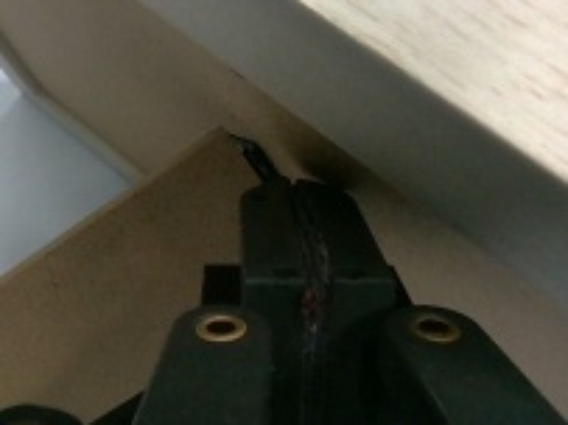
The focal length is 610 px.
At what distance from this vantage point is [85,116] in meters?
0.245

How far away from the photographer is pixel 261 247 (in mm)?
88

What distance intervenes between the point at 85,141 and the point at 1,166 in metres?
0.037

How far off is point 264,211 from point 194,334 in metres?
0.034

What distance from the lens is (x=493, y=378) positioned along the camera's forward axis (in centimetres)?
6.6

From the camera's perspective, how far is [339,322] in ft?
0.266

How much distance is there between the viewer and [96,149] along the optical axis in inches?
10.25

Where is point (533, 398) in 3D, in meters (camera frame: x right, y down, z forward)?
(0.025, 0.019, 0.063)

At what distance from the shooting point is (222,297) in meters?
0.093

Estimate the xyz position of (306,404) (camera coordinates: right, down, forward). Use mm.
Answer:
(3, 26, 83)

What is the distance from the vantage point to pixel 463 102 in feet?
0.234

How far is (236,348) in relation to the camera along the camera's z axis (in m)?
0.069

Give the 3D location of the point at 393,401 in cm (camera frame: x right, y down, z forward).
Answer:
(1.3, 2.3, 7.4)

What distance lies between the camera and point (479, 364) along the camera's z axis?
0.225ft
